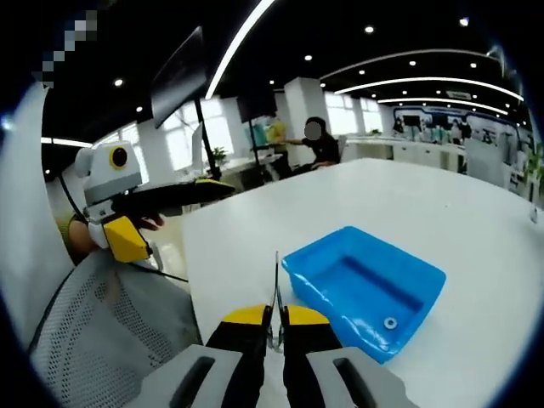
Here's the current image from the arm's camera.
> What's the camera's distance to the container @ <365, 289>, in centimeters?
Approx. 19.8 cm
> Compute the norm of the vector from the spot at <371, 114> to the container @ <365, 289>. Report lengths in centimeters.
Approx. 713.3 cm
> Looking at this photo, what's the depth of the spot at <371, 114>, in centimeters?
Approx. 505.3 cm
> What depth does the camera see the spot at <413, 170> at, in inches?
Approx. 26.0 in
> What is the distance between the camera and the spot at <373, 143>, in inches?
Approx. 107.2 in
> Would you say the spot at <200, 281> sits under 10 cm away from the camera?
Nope
